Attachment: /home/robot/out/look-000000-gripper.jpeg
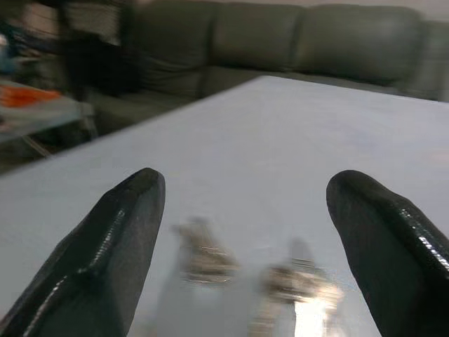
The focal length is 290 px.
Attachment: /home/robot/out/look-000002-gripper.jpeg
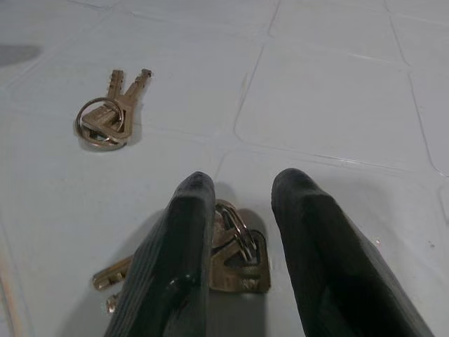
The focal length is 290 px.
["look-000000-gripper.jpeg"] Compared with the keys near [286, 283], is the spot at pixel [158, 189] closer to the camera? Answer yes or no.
Yes

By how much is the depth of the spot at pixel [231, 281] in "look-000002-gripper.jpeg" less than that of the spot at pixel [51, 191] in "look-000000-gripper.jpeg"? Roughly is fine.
14cm

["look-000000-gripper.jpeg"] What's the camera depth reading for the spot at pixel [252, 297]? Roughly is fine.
16cm

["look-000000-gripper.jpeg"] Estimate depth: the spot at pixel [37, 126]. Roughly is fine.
102cm

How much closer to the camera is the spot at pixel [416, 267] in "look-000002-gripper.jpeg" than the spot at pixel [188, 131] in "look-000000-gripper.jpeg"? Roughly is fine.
27cm

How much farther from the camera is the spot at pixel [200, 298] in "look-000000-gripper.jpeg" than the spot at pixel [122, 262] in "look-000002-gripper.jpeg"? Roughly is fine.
6cm

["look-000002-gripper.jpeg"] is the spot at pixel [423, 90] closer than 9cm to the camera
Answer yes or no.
No

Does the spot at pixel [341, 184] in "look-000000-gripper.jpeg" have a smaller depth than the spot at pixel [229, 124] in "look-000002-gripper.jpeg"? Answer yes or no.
Yes

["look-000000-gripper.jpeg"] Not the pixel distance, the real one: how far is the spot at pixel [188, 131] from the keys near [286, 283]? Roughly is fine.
25cm

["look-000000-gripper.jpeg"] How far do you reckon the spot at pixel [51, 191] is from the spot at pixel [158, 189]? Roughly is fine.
19cm

